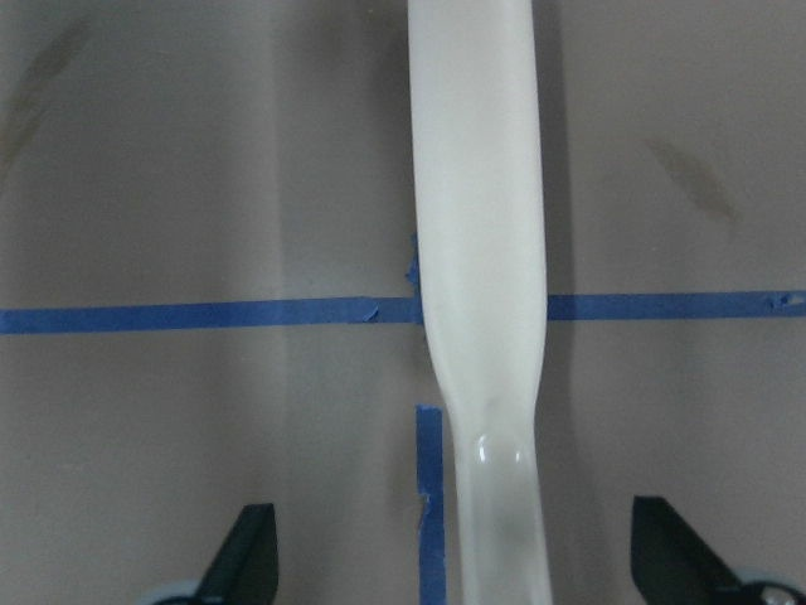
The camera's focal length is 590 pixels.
**Question:** Tell me the horizontal and vertical moves to align the end effector with the brush handle seen at (471, 47). I need it in centimeters. Reply in plain English.
**Answer:** Move the gripper 0.9 centimeters right and 13.6 centimeters up.

**Question:** How far is the brush handle seen at (471, 47) from me, looking through this camera in centimeters? Reply in plain English.
**Answer:** It's roughly 18.8 centimeters from the lens.

